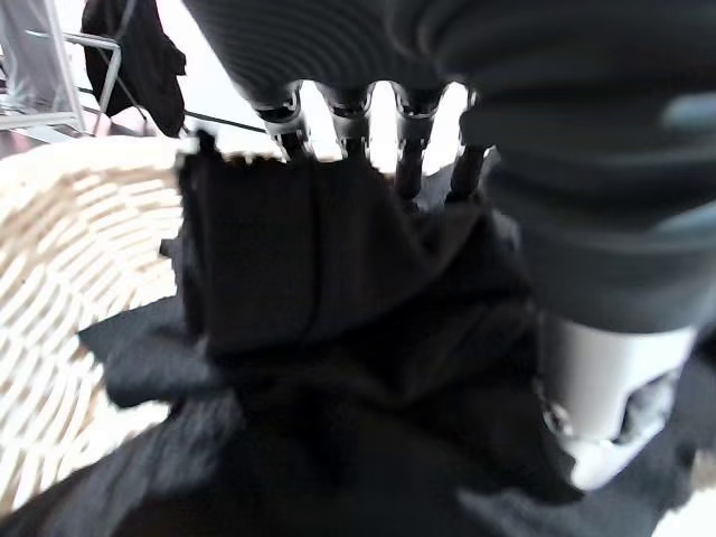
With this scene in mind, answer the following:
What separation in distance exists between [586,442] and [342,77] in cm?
10.7

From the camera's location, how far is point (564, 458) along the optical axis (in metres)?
0.099

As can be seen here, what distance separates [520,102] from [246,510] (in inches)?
4.33

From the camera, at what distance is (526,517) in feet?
0.364

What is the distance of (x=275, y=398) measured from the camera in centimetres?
11.3

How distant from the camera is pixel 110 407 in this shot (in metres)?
0.205

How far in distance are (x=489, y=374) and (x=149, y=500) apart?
0.340 feet

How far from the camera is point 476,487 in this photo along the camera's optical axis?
0.110 metres

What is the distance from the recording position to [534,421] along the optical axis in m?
0.112

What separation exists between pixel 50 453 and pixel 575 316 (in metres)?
0.252

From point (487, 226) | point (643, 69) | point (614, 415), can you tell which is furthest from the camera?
point (487, 226)

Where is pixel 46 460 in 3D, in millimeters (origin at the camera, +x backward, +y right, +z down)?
(-182, -167, 90)

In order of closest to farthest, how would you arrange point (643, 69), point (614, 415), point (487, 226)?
point (643, 69) → point (614, 415) → point (487, 226)

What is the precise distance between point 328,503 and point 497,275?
88 millimetres

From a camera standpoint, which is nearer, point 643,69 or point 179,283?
point 643,69

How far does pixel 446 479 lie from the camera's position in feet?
0.356

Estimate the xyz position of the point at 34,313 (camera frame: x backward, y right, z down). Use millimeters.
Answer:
(-203, -192, 15)

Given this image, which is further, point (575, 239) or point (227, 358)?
point (227, 358)

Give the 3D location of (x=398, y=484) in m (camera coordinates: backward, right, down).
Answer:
(-0.105, 0.010, 0.059)

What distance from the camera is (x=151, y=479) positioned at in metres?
0.098

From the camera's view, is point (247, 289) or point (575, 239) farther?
point (247, 289)

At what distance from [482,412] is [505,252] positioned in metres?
0.054

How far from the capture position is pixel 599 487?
0.120 metres
